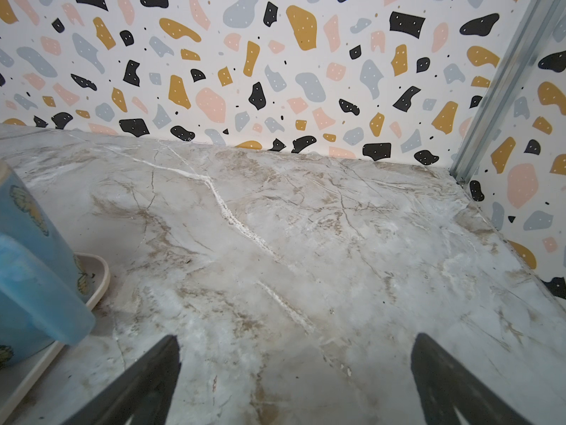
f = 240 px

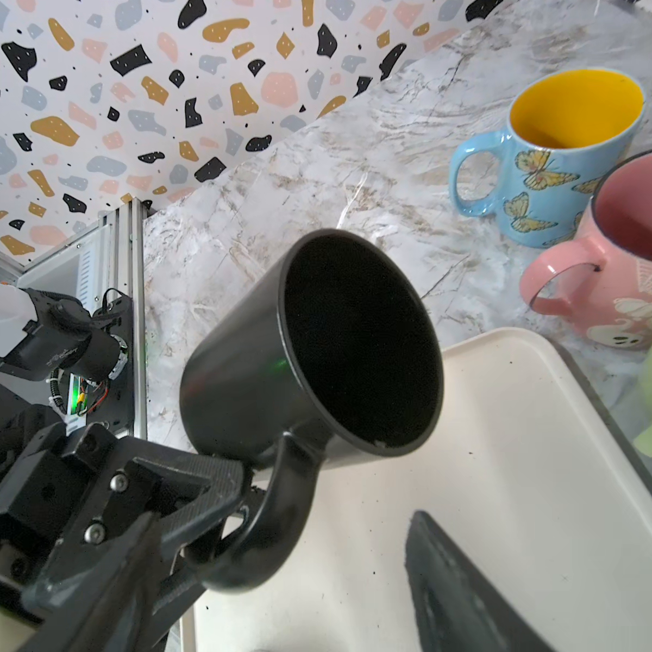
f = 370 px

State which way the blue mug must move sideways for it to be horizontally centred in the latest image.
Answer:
left
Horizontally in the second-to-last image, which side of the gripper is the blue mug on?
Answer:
left
